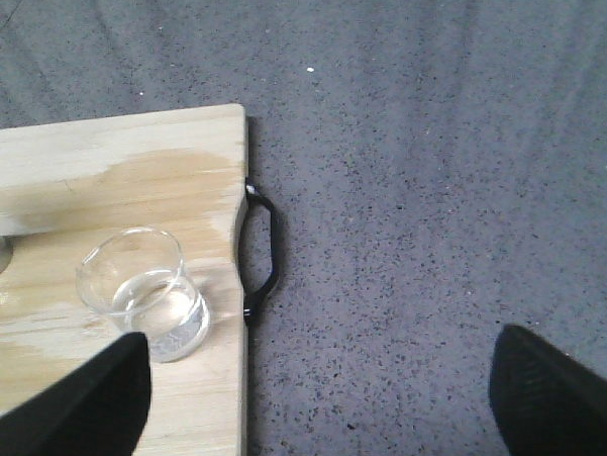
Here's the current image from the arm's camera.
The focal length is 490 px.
> What's the sideways correction so the jaws line up with the black handle seen at 260,255?
[A] right 4.2 cm
[B] left 4.2 cm
[B]
> 10 cm forward along the gripper axis — would that still leave it short of the black handle seen at 260,255?
[A] Yes
[B] No
[A]
